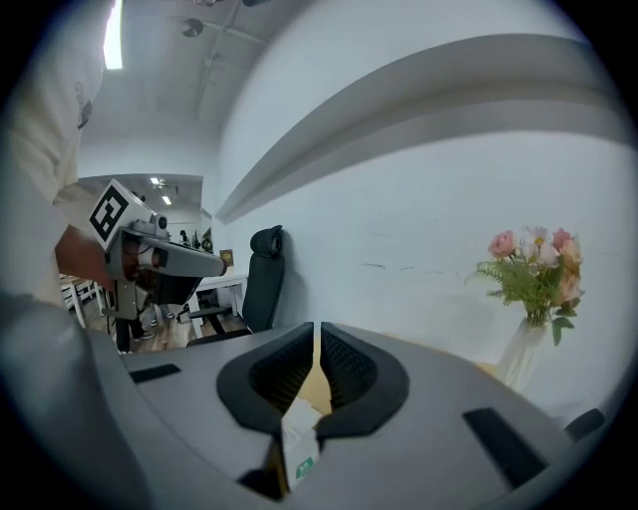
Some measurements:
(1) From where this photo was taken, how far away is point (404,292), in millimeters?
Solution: Estimated at 402 millimeters.
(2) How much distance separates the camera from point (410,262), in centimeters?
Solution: Maybe 38.5 centimeters.
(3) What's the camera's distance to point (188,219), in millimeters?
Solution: Roughly 4743 millimeters.
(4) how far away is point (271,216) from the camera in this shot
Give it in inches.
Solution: 37.3 inches.
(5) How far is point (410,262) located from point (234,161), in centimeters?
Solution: 139.2 centimeters
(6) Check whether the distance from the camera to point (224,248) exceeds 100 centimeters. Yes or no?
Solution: Yes.
